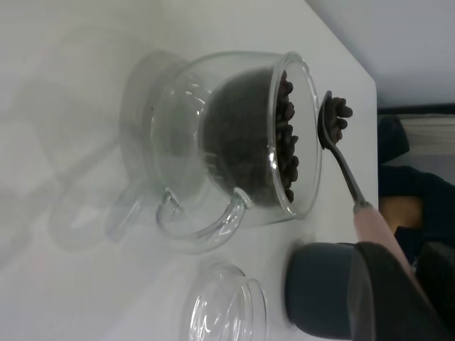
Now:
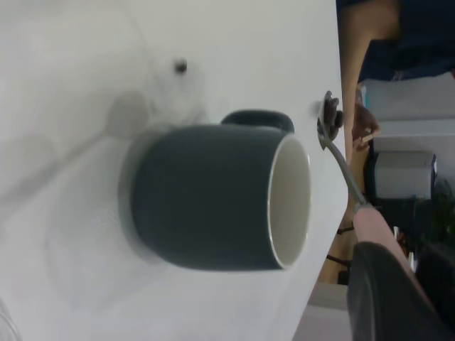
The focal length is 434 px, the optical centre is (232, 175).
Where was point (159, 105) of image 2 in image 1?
[298, 230]
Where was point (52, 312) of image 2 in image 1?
[252, 329]
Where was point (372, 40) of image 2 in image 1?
[399, 226]
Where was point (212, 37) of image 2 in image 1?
[321, 198]
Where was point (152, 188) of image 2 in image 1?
[303, 273]
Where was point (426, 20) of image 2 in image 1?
[445, 219]
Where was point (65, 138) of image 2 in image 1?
[269, 233]
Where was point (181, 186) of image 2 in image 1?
[324, 272]
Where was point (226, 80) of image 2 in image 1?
[324, 226]
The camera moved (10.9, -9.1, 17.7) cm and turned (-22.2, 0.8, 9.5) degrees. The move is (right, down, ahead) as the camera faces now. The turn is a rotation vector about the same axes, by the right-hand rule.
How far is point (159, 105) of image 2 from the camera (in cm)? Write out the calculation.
Match in image 1: (298, 230)
Lens distortion: small
Corrected for the turn = (298, 230) rotated by (22.2, -0.8, -9.5) degrees = (288, 48)
Shift in x = 288 − 159 = 129 px
Pixels from centre = 288 − 232 = 56 px
Depth = (focal length × move right − pixels from centre × move ahead) ÷ shift = (434 × 10.9 − 56 × 17.7) ÷ 129 = (4730.6 − 991.2) ÷ 129 = 3739.4 ÷ 129 = 29.0 cm
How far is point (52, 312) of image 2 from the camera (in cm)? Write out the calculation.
Match in image 1: (252, 329)
Lens distortion: small
Corrected for the turn = (252, 329) rotated by (22.2, -0.8, -9.5) degrees = (255, 151)
Shift in x = 255 − 52 = 203 px
Pixels from centre = 255 − 232 = 23 px
Depth = (focal length × move right − pixels from centre × move ahead) ÷ shift = (434 × 10.9 − 23 × 17.7) ÷ 203 = (4730.6 − 407.1) ÷ 203 = 4323.5 ÷ 203 = 21.3 cm
